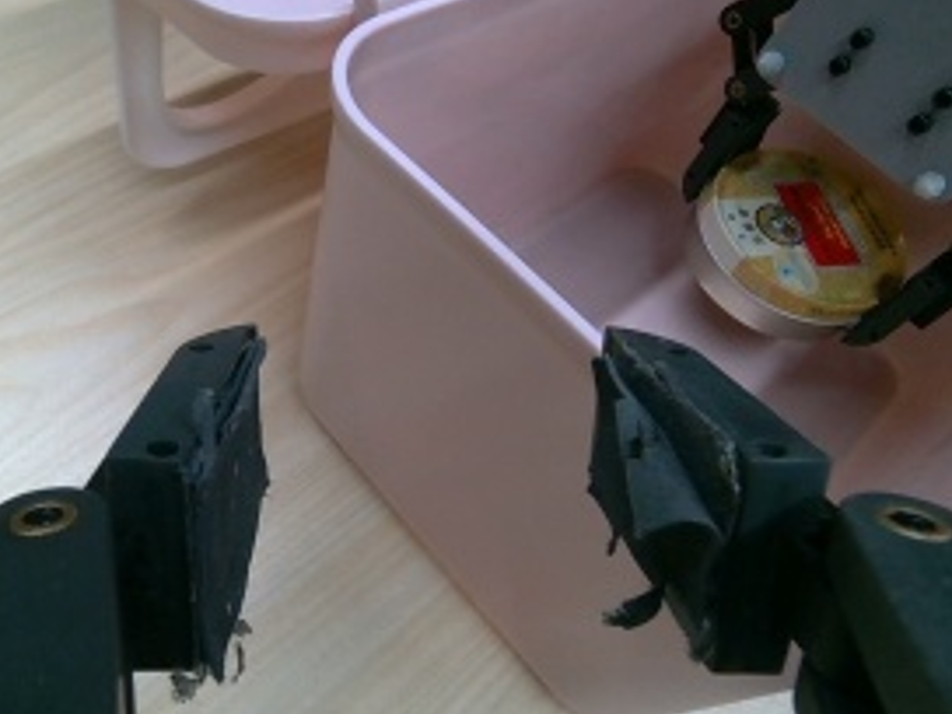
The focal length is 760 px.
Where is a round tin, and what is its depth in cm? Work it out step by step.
Location: (796, 257)
Edges: (720, 172), (858, 310)
Size in the image = √((858 - 720)² + (310 - 172)²) = 195 px
Actual size ≈ 6.5 cm
Distance = focal length · actual size / size in the image = 760 · 6.5 / 195 = 25.3 cm
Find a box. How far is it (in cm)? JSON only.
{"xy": [530, 89], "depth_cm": 23.0}
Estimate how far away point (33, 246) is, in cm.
26.9
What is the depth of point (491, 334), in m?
0.149
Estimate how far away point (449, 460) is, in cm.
19.0
